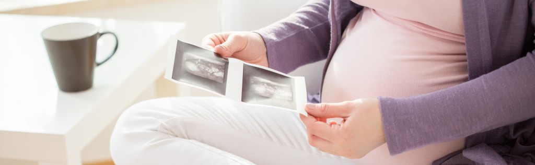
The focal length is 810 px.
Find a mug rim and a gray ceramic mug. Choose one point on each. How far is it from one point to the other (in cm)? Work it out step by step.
Mug rim: pixel (78, 36), depth ≈ 122.5 cm
Gray ceramic mug: pixel (73, 54), depth ≈ 121.5 cm
Offset in the image plane ≈ 2.7 cm
Depth offset = 122.5 − 121.5 = 1.0 cm
Total distance = √(offset in the image plane² + depth offset²) = √(2.7² + 1.0²) = 2.9 cm
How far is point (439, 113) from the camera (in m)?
0.987
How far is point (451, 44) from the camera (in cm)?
107.1
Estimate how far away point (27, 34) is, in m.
1.529
